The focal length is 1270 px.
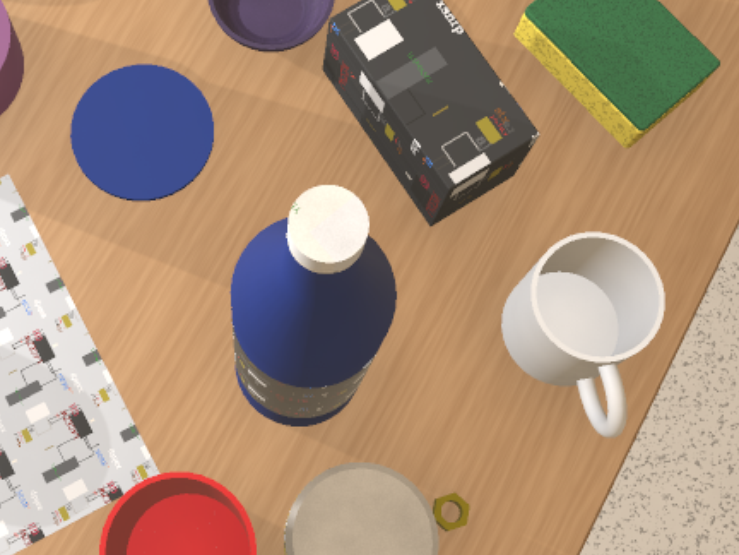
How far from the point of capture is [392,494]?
28.03 inches

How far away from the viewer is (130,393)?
74.6 centimetres

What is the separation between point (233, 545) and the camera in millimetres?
727

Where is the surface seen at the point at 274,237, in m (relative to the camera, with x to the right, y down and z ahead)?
(-0.042, -0.018, 0.557)

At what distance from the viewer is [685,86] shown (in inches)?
30.84

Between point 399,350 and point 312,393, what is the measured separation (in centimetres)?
15.4

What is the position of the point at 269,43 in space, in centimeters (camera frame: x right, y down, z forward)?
(-6.3, -14.8, 79.8)

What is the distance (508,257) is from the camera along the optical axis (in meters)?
0.79

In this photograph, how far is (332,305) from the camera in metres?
0.53

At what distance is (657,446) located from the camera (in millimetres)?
1453

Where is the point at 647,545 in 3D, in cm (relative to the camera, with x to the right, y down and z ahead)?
(30.0, 29.0, 142.6)

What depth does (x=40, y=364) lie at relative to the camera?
0.74m

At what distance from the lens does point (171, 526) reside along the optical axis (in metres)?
0.73

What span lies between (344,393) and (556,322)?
172 mm
